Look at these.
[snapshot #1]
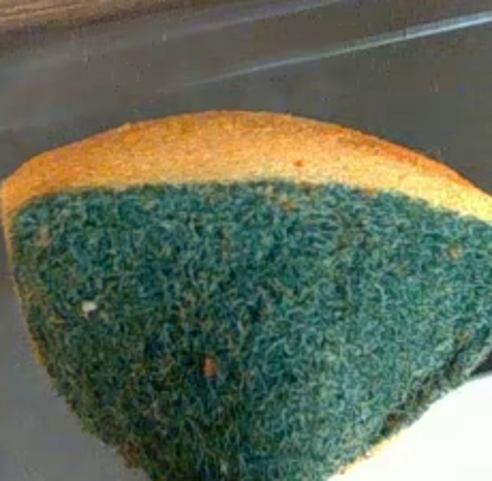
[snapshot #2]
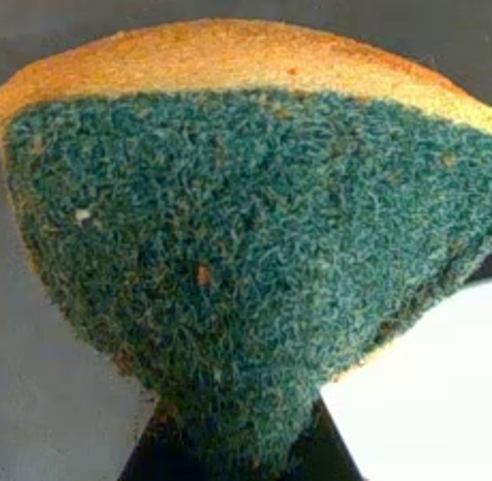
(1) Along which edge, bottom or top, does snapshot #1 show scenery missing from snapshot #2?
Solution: Top.
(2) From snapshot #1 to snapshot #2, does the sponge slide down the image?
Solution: No.
